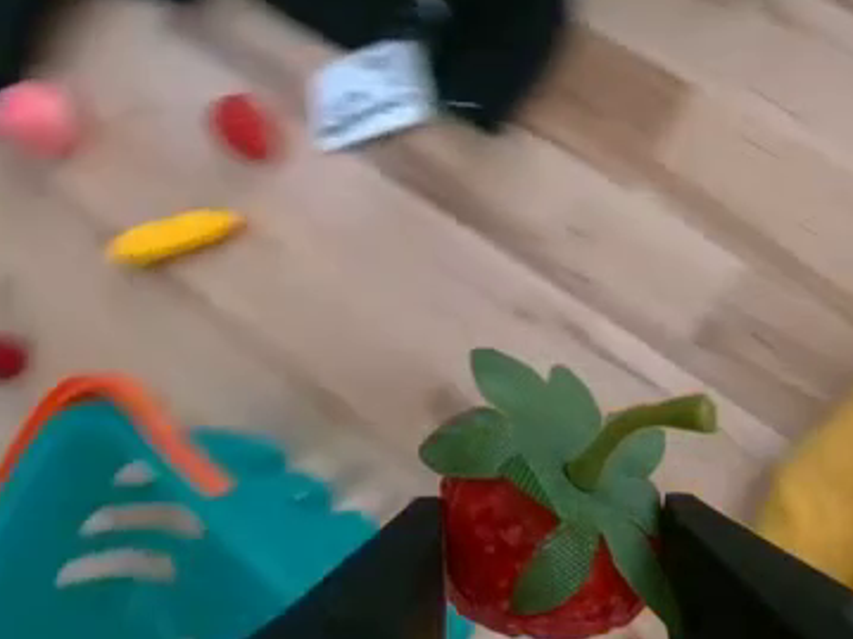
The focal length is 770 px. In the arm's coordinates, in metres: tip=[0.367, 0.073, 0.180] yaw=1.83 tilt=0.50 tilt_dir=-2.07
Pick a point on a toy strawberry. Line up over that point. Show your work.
Toy strawberry: pixel (547, 540)
Going straight down, the gripper lands at: (563, 529)
Error right in the picture ≈ 0.002 m
Error up in the picture ≈ 0.001 m
Picture right, in the arm's axes = (cos(yaw), sin(yaw)) = (cos(1.83), sin(1.83)) = (-0.256, 0.967)
Picture up, in the arm's axes = (-sin(yaw), cos(yaw)) = (-0.967, -0.256)
Move = error right × picture right + error up × picture up = 0.002 × (-0.256, 0.967) + 0.001 × (-0.967, -0.256) = (-0.001, 0.002) m
Target = tip + move = (0.367, 0.073) + (-0.001, 0.002) = (0.366, 0.075) m
Length of the move = √((-0.001)² + 0.002²) = 0.002 m
Lined up before the move (within 0.02 m)? 0.002 < 0.02, so yes
